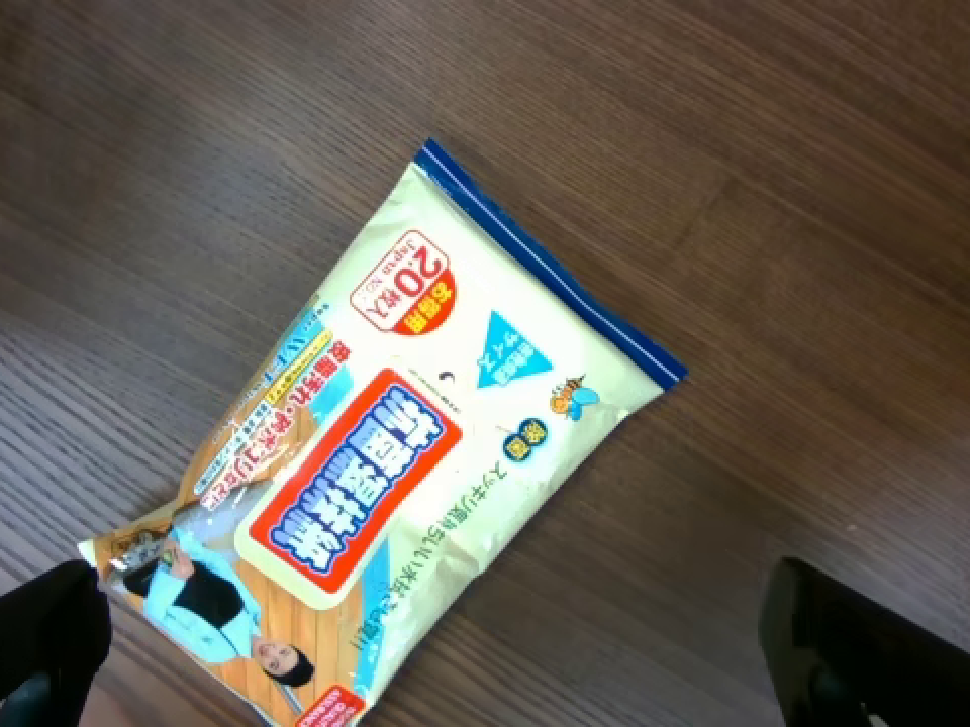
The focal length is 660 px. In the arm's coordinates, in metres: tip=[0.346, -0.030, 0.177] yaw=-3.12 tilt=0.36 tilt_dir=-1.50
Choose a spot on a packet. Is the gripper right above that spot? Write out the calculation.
Packet: pixel (449, 376)
Going straight down, the gripper lands at: (441, 412)
Gap right in the picture ≈ 0.002 m
Gap up in the picture ≈ 0.014 m
Picture right, in the arm's axes = (cos(yaw), sin(yaw)) = (cos(-3.12), sin(-3.12)) = (-1.000, -0.022)
Picture up, in the arm's axes = (-sin(yaw), cos(yaw)) = (0.022, -1.000)
Move = gap right · picture right + gap up · picture up = 0.002 · (-1.000, -0.022) + 0.014 · (0.022, -1.000) = (-0.002, -0.014) m
Target = tip + move = (0.346, -0.030) + (-0.002, -0.014) = (0.344, -0.044) m
Length of the move = √((-0.002)² + (-0.014)²) = 0.014 m
Lined up (within 0.02 m)? 0.014 < 0.02, so yes
